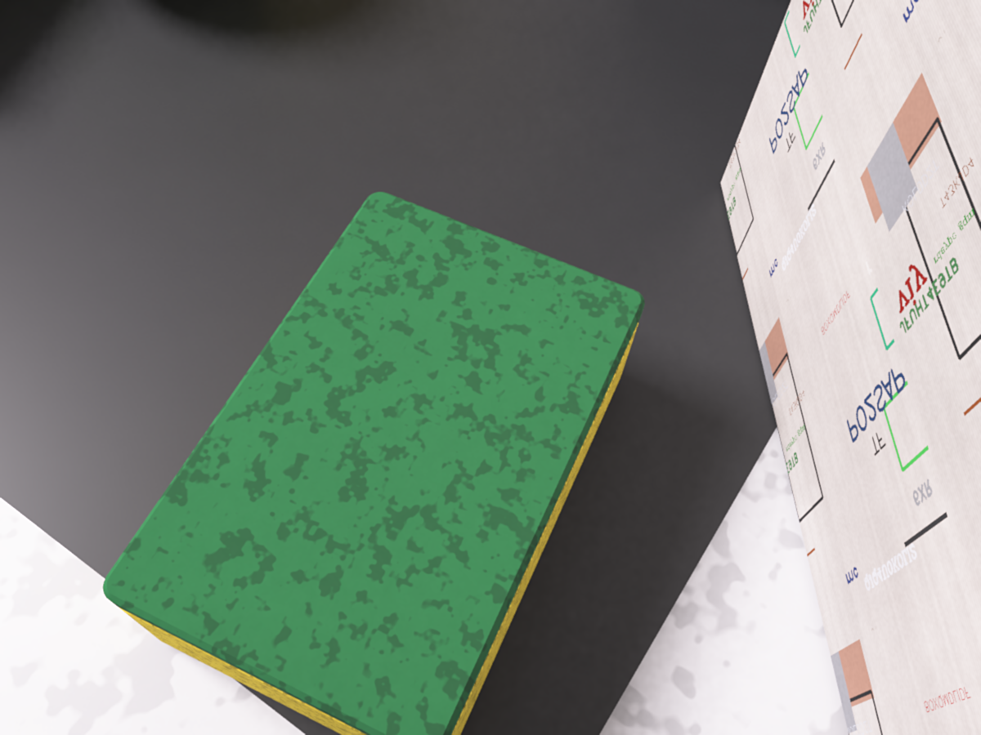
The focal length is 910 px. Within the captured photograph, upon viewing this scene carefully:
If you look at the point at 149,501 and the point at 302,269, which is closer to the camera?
the point at 149,501

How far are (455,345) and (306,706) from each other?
74mm

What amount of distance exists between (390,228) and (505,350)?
40 millimetres

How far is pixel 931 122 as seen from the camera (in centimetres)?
14.6

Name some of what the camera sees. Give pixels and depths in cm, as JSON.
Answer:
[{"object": "sponge", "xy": [385, 474], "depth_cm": 17.1}]

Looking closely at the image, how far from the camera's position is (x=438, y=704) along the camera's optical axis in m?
0.152

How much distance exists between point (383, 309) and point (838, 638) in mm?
116

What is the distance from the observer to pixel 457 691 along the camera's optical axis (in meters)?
0.153

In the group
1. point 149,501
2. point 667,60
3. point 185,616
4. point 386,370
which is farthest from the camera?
point 667,60

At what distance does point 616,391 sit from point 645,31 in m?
0.129

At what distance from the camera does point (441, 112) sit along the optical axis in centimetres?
26.4

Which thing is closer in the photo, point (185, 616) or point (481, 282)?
point (185, 616)

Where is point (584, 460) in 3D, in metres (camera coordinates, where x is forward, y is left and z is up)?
(0.212, -0.022, -0.022)

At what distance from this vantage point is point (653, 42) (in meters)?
0.282

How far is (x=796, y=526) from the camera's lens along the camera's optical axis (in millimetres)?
206

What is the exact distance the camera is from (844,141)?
177 millimetres

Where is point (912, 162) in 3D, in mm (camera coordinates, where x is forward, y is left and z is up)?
(152, -71, 35)

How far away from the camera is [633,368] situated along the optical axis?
0.225m
